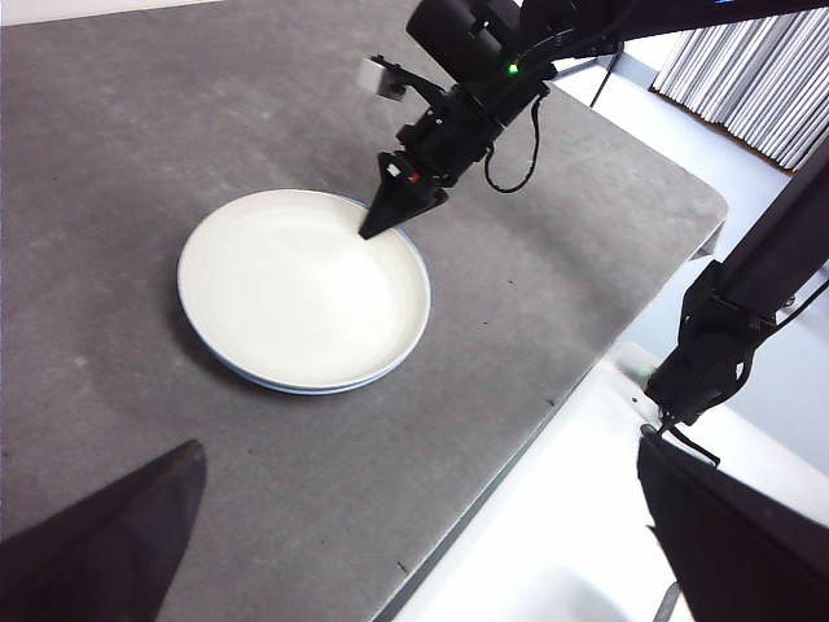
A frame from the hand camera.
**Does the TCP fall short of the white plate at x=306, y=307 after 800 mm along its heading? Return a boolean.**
False

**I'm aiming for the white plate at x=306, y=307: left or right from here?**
Hmm, left.

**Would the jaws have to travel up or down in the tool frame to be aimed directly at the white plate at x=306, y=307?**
Shift down.

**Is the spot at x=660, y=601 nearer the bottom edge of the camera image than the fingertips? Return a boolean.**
True.

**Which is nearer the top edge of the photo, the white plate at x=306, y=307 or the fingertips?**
The white plate at x=306, y=307 is nearer the top of the photo than the fingertips.

